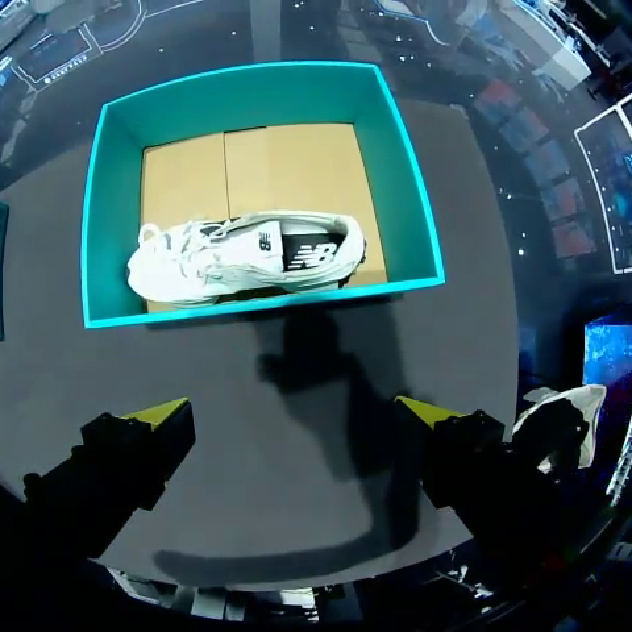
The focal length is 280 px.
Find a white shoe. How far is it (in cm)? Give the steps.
Pixel: (241, 258)
Endpoints: (242, 216), (250, 289)
Span in the image = √((250 − 242)² + (289 − 216)²) = 73 px
True span ≈ 7.7 cm
Distance from the camera = focal length × true span ÷ span in the image = 280 × 7.7 ÷ 73 = 29.5 cm
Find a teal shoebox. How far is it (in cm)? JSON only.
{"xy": [261, 74], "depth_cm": 26.3}
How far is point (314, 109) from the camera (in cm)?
35.0
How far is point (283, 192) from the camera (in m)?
0.381
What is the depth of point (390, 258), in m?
0.361
